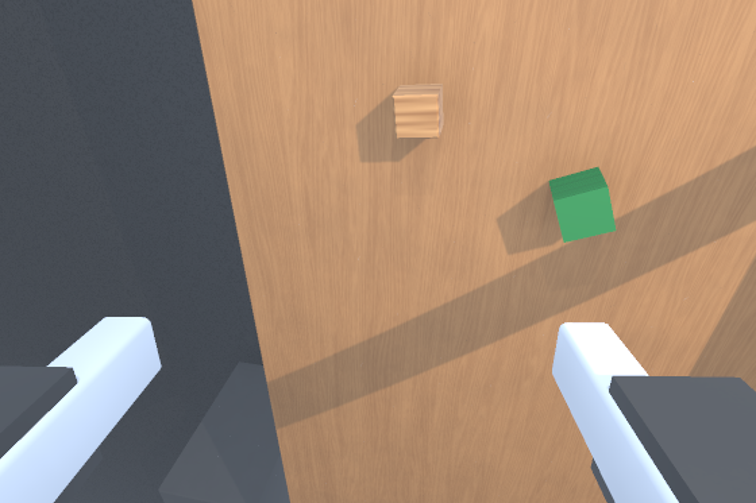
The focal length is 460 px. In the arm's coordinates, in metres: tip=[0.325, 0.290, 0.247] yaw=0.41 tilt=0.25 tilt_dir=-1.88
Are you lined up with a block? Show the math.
Block: at (419, 111)
Where the gripper would land: (453, 72)
Error right in the image ≈ -0.020 m
Error up in the image ≈ -0.019 m
Image right, in the arm's axes = (cos(yaw), sin(yaw)) = (cos(0.41), sin(0.41)) = (0.917, 0.399)
Image up, in the arm's axes = (-sin(yaw), cos(yaw)) = (-0.399, 0.917)
Move = error right * image right + error up * image up = -0.020 * (0.917, 0.399) + (-0.019) * (-0.399, 0.917) = (-0.011, -0.025) m
Goal = tip + move = (0.325, 0.290) + (-0.011, -0.025) = (0.314, 0.265) m
Length of the move = sqrt((-0.011)^2 + (-0.025)^2) = 0.027 m
Lined up (within 0.02 m)? 0.027 >= 0.02, so no
